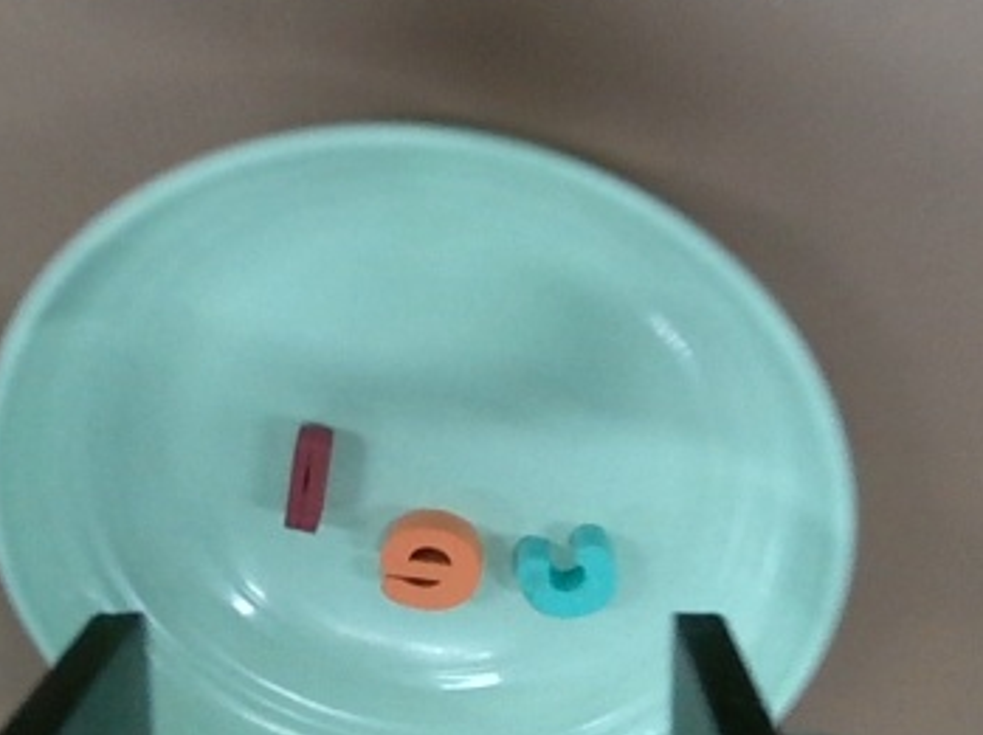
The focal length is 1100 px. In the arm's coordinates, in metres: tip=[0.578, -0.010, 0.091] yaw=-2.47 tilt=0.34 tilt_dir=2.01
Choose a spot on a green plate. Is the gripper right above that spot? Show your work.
Green plate: pixel (536, 356)
Going straight down, the gripper lands at: (468, 330)
Offset right in the picture ≈ 0.016 m
Offset up in the picture ≈ -0.006 m
Picture right, in the arm's axes = (cos(yaw), sin(yaw)) = (cos(-2.47), sin(-2.47)) = (-0.783, -0.622)
Picture up, in the arm's axes = (-sin(yaw), cos(yaw)) = (0.622, -0.783)
Move = offset right · picture right + offset up · picture up = 0.016 · (-0.783, -0.622) + (-0.006) · (0.622, -0.783) = (-0.016, -0.005) m
New position = tip + move = (0.578, -0.010) + (-0.016, -0.005) = (0.562, -0.015) m
Distance to move = √((-0.016)² + (-0.005)²) = 0.017 m
Lined up (within 0.02 m)? 0.017 < 0.02, so yes
